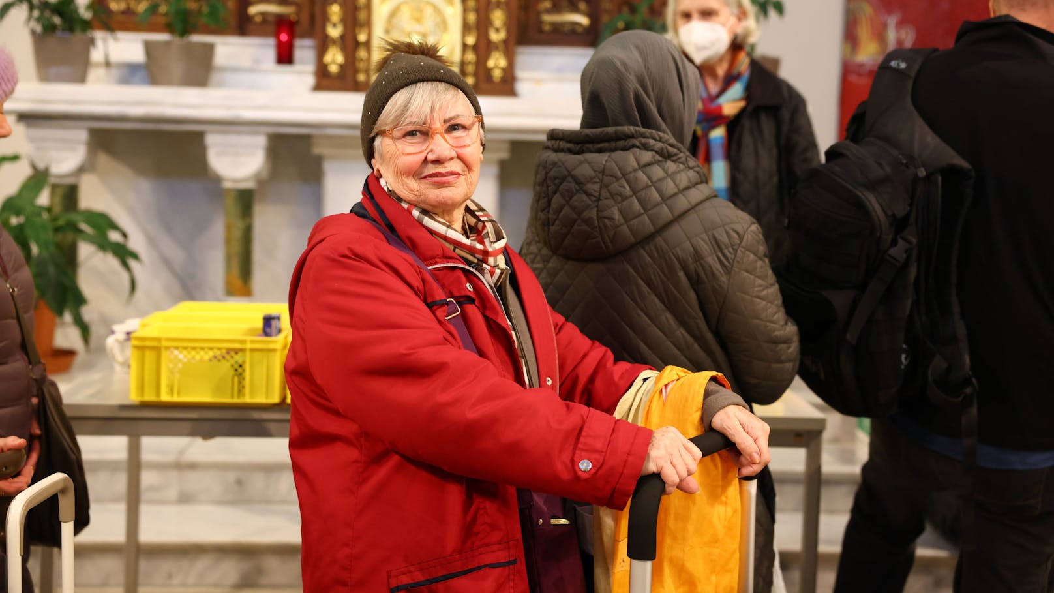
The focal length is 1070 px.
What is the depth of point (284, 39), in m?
4.723
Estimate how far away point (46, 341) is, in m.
4.281
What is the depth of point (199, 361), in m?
2.596
